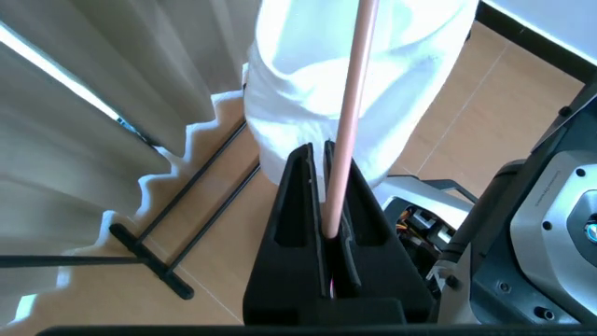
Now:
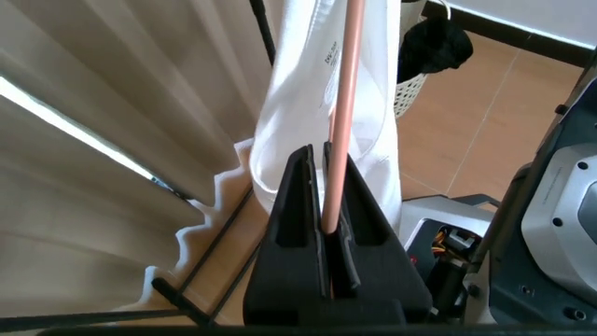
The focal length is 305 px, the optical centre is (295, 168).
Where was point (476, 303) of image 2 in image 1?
[454, 294]
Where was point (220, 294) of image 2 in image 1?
[181, 246]
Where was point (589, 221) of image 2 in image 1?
[576, 228]
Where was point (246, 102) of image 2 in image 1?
[230, 50]
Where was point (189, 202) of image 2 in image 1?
[157, 149]
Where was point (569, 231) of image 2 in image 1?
[556, 235]
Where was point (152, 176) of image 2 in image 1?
[118, 117]
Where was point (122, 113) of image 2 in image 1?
[88, 40]
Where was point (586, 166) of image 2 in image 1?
[583, 173]
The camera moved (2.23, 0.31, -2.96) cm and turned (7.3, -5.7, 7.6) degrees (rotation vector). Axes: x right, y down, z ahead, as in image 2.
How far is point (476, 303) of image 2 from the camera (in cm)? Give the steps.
Same point in image 1: (454, 294)
Lens distortion: small
With the camera's turn undone = (454, 294) rotated by (-7.3, 5.7, -7.6) degrees = (527, 325)
Parallax in x = 527 − 476 = 51 px
Pixels from centre = 527 − 295 = 232 px
Depth = (focal length × move right − pixels from centre × move ahead) / parallax = (305 × 2.23 − 232 × (-2.96)) / 51 = (680.15 − (-686.72)) / 51 = 1366.87 / 51 = 26.8 cm
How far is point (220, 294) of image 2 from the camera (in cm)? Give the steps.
Same point in image 1: (181, 246)
Lens distortion: small
With the camera's turn undone = (181, 246) rotated by (-7.3, 5.7, -7.6) degrees = (224, 299)
Parallax in y = 299 − 294 = 5 px, too small to triangulate
Depth ≈ 113.8 cm
